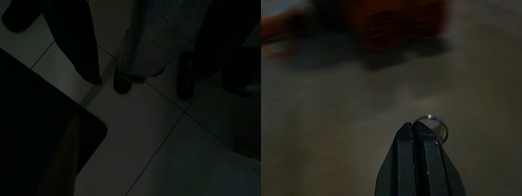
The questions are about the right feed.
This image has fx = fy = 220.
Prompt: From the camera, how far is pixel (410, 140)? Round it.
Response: The camera is 9 cm from pixel (410, 140).

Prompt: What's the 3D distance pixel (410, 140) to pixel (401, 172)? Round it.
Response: Estimated: 2 cm.

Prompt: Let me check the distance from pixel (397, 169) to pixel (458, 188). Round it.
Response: Just about 2 cm.

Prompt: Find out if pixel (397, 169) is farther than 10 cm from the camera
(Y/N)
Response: N.

